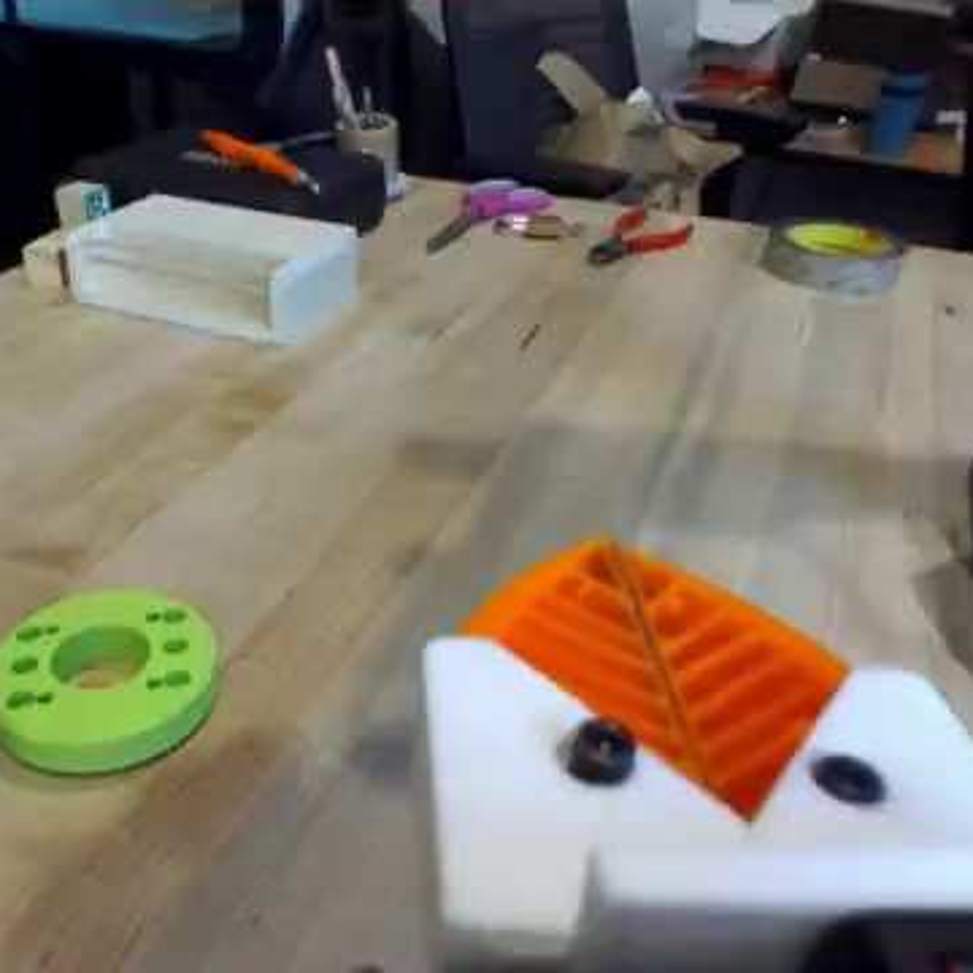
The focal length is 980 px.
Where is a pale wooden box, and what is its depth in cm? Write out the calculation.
Pixel: (236, 271)
Edges: (72, 244), (354, 291)
Apparent size = sqrt((354 - 72)^2 + (291 - 244)^2) = 286 px
Physical size ≈ 21.1 cm
Depth = focal length * physical size / apparent size = 980 * 21.1 / 286 = 72.3 cm
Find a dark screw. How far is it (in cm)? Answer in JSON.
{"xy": [604, 744], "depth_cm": 11.2}
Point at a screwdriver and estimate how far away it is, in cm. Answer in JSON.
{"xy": [236, 150], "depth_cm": 85.4}
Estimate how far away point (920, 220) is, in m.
2.67
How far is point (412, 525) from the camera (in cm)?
49.7
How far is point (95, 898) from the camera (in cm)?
31.9
